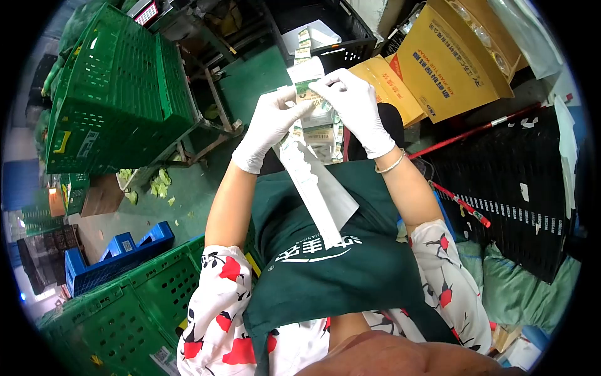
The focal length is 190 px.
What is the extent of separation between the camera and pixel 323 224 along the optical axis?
0.826 feet

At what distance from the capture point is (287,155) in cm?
29.0

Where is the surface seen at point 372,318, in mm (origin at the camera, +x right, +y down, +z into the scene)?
(86, 150, 170)

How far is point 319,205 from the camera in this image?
0.260 m

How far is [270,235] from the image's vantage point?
20.70 inches

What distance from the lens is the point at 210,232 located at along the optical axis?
0.329 metres

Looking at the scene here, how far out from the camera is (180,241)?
4.301 ft

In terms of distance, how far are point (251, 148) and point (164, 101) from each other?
0.543 metres

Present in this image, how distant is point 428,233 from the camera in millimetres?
277

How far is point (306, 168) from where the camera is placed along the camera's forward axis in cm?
27.5

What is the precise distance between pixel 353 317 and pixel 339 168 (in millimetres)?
380

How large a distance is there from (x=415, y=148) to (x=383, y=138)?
0.931m

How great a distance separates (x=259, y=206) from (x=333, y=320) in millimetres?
429

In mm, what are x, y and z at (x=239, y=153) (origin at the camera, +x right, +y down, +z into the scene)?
(-90, -52, 291)

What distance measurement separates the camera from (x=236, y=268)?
281mm

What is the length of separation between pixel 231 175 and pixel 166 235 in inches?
54.40

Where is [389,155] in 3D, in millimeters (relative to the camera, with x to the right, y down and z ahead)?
(145, -48, 276)
